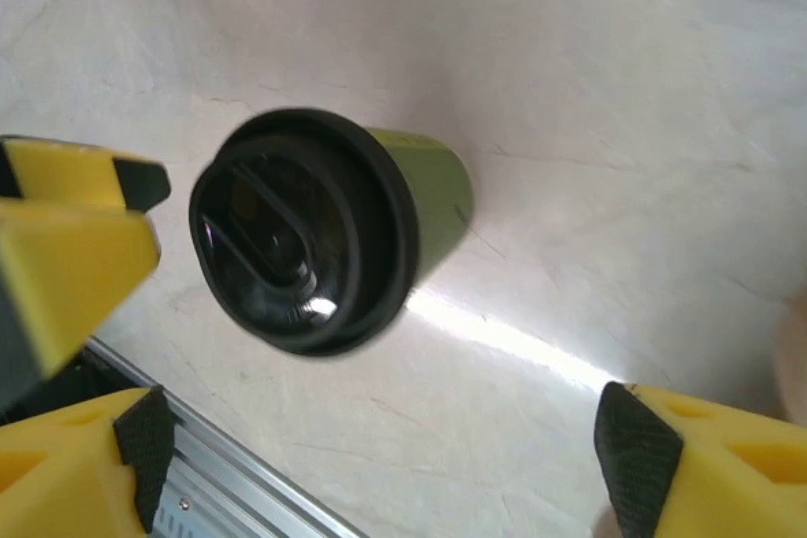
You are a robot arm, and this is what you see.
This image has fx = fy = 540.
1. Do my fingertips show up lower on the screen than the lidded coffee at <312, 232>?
yes
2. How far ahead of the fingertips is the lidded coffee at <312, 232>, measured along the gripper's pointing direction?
approximately 8.2 cm
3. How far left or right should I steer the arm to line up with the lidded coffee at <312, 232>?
2.1 cm to the left
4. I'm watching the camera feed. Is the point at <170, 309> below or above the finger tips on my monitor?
above
